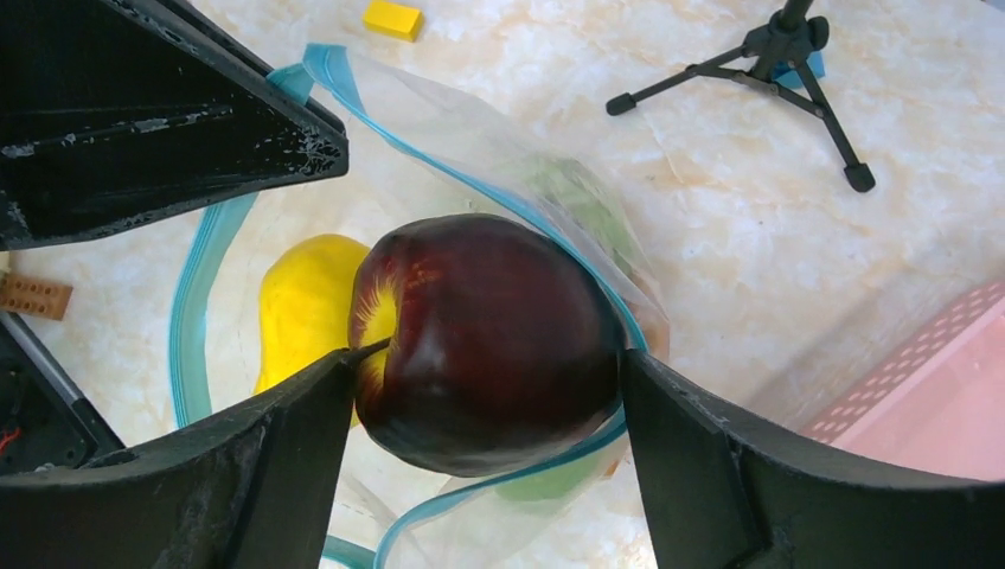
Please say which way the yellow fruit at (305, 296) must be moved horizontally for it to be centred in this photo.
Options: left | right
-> right
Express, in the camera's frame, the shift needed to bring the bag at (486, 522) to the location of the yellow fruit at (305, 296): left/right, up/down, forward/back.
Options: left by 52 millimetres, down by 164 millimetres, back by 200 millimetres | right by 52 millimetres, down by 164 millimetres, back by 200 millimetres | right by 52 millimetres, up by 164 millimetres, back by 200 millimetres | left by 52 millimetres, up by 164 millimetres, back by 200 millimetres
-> left by 52 millimetres, up by 164 millimetres, back by 200 millimetres
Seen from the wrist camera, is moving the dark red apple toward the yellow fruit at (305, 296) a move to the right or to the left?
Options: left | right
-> left
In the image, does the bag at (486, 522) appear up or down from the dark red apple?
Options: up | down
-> down
